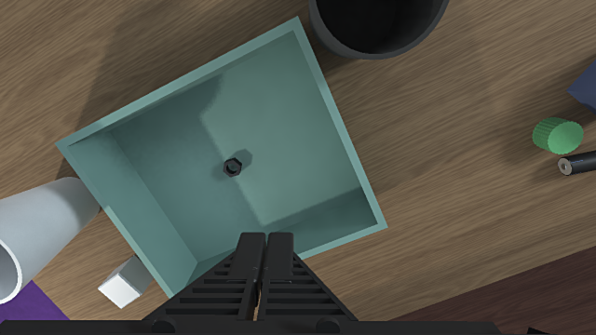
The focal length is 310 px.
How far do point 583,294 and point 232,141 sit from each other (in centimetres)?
65.6

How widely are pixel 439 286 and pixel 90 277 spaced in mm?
405

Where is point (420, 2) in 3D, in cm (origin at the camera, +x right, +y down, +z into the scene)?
(7.9, -10.6, 20.2)

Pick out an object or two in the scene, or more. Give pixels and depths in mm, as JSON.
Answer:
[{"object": "nut", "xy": [230, 171], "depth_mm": 312}, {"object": "cube", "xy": [127, 282], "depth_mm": 329}, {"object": "bin", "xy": [212, 127], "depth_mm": 301}, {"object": "cap", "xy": [558, 135], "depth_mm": 276}, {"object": "cup", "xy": [40, 229], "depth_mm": 254}]

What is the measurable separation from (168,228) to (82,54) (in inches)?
7.18

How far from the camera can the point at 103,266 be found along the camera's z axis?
1.194ft

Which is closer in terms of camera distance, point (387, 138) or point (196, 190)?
point (387, 138)

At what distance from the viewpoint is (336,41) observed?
174 mm

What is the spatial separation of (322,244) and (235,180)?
110mm

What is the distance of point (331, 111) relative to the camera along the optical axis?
23.5 cm

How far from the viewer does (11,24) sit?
0.915ft

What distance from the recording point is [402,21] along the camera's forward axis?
0.233m

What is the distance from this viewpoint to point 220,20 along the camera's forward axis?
0.272 metres

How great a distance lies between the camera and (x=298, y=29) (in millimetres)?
217

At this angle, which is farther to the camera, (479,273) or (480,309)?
(480,309)

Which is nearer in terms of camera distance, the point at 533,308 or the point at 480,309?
the point at 533,308

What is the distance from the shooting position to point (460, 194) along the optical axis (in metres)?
0.320

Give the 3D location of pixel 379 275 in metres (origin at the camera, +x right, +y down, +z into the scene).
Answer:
(0.092, 0.123, 0.356)
